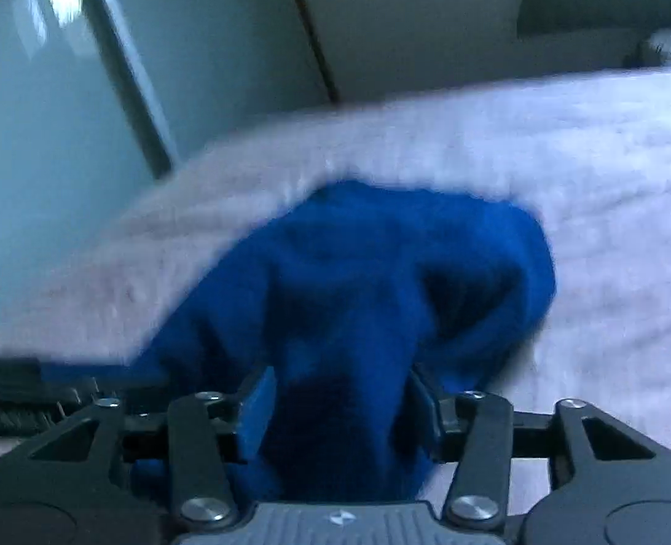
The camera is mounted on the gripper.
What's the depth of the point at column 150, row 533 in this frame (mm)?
I'd estimate 49mm.
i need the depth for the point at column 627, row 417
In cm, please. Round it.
15cm, roughly.
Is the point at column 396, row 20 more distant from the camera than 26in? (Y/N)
Y
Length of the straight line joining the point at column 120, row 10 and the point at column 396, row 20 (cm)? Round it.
Around 92cm, point to point.
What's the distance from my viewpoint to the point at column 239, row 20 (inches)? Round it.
Its depth is about 50in.
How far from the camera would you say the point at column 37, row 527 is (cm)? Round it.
Looks like 5cm.
